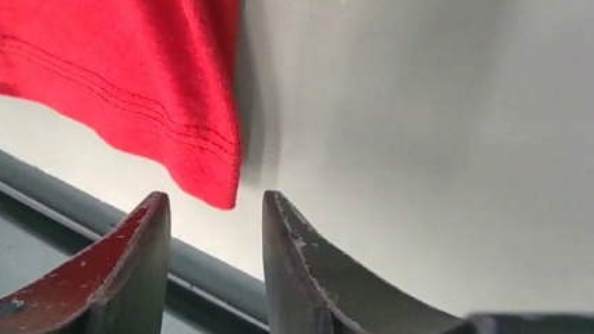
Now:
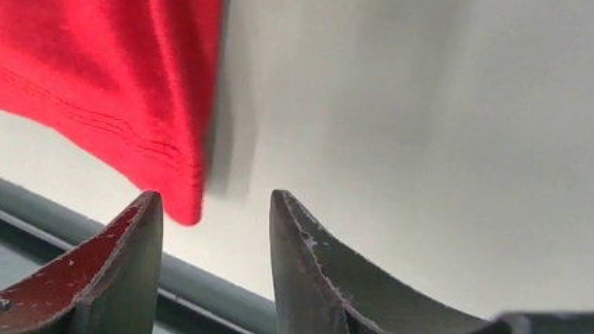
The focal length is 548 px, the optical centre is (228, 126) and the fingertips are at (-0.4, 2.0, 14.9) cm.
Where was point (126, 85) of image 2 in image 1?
[156, 64]
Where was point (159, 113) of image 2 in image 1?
[191, 93]
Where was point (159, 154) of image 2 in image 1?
[192, 138]
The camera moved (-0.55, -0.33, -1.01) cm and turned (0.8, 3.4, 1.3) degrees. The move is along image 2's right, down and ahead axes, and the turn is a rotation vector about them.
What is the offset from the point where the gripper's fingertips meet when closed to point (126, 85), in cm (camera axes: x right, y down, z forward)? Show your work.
Same point in image 1: (156, 64)
Lens distortion: small
With the camera's turn undone = (156, 64) rotated by (-0.8, -3.4, -1.3) degrees = (121, 73)
Shift in y = 73 - 85 = -12 px
Pixels from centre = 73 - 126 = -53 px
Depth = (focal length × move down - pixels from centre × move ahead) / shift = (548 × (-0.33) - (-53) × (-1.01)) / (-12) = (-180.84 - 53.53) / (-12) = -234.37 / (-12) = 19.5 cm
Right of the camera = (x - centre x) × depth / focal length = (126 - 228) × 19.5 / 548 = -3.6 cm
Down from the camera = (y - centre y) × depth / focal length = (85 - 126) × 19.5 / 548 = -1.5 cm
From the fingertips = (right, down, depth) - fingertips = (-3.6, -1.5, 19.5) - (-0.4, 2.0, 14.9) = (-3.2, -3.5, 4.6) cm
Between the fingers? no
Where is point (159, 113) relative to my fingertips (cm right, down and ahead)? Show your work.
Same point in image 1: (191, 93)
Lens distortion: small
With the camera's turn undone = (191, 93) rotated by (-0.8, -3.4, -1.3) degrees = (158, 102)
Shift in y = 102 - 113 = -11 px
Pixels from centre = 102 - 126 = -24 px
Depth = (focal length × move down - pixels from centre × move ahead) / shift = (548 × (-0.33) - (-24) × (-1.01)) / (-11) = (-180.84 - 24.24) / (-11) = -205.08 / (-11) = 18.6 cm
Right of the camera = (x - centre x) × depth / focal length = (159 - 228) × 18.6 / 548 = -2.3 cm
Down from the camera = (y - centre y) × depth / focal length = (113 - 126) × 18.6 / 548 = -0.4 cm
From the fingertips = (right, down, depth) - fingertips = (-2.3, -0.4, 18.6) - (-0.4, 2.0, 14.9) = (-1.9, -2.4, 3.7) cm
Between the fingers? no
